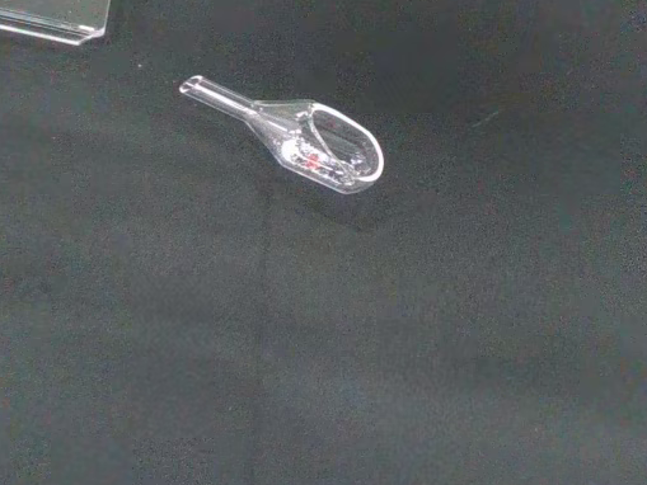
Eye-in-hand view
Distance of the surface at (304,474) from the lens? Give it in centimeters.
Around 30.7 centimeters.

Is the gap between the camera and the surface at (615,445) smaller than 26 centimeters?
No

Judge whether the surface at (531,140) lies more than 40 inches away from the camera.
No

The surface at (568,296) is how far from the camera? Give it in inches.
That's 16.0 inches.

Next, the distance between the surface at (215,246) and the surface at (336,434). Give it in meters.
Roughly 0.100 meters in a straight line.

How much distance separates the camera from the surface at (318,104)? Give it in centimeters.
Around 38.6 centimeters.

